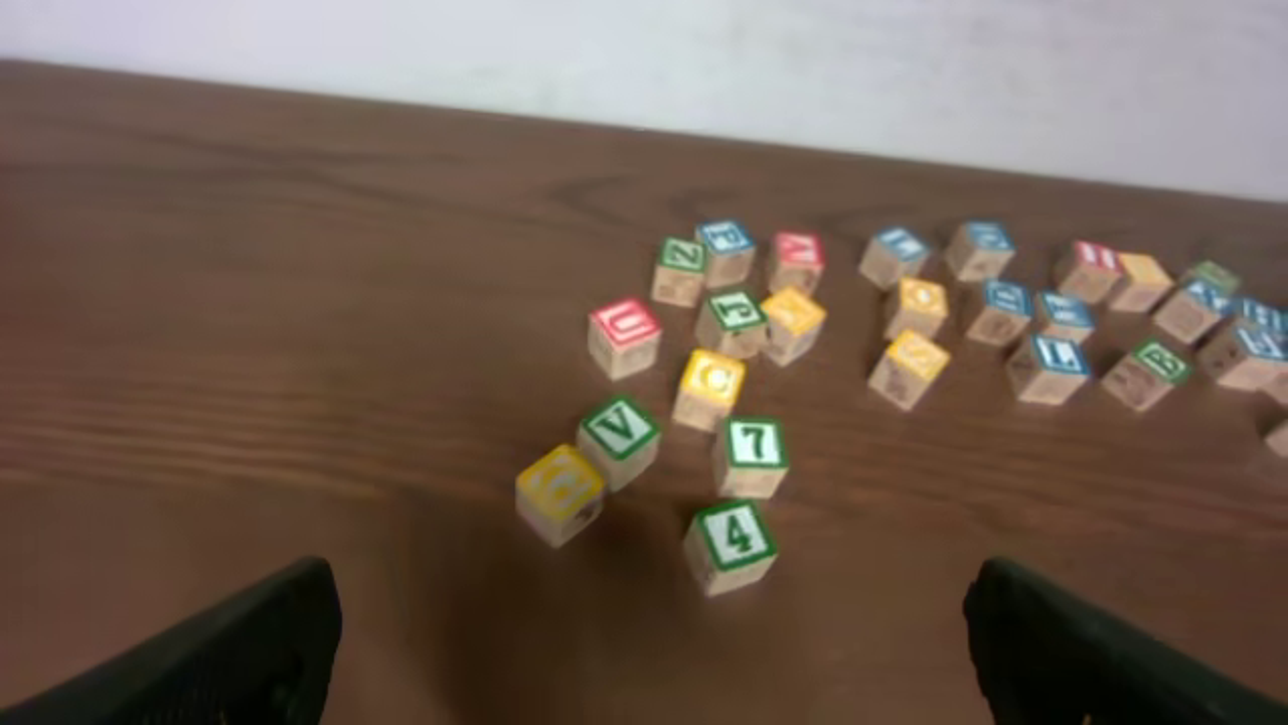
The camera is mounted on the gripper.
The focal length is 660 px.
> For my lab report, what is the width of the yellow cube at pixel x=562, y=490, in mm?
about 41 millimeters
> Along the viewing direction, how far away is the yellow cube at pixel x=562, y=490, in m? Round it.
about 0.30 meters
